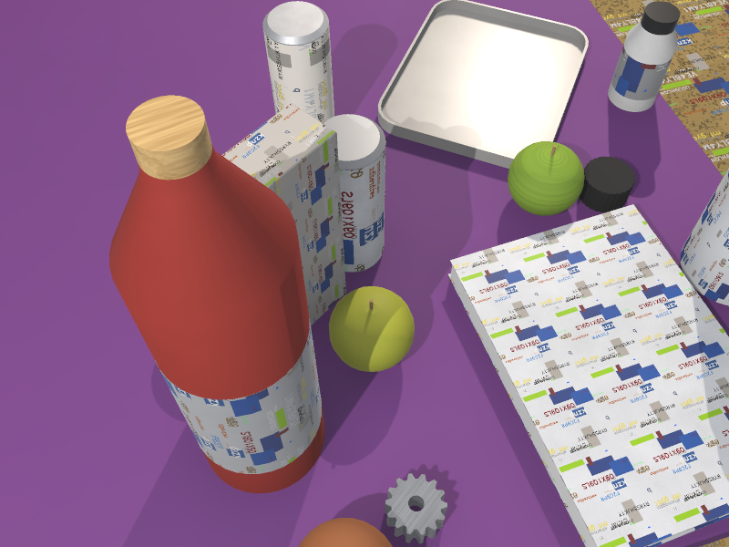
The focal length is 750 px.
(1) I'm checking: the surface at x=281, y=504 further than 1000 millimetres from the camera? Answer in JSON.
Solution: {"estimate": false}
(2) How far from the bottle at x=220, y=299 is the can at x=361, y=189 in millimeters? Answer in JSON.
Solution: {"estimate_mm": 229}
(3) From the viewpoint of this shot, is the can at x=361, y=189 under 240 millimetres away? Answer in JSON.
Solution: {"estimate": false}
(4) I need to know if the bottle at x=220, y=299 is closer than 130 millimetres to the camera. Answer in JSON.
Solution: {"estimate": false}
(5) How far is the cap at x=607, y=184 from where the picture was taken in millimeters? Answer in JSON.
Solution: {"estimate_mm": 640}
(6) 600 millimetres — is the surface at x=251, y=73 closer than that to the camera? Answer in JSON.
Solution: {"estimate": false}
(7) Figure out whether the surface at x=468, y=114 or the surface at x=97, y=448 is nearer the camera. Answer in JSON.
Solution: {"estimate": "surface at x=97, y=448"}
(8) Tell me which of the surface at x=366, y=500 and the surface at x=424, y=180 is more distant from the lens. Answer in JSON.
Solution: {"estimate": "surface at x=424, y=180"}
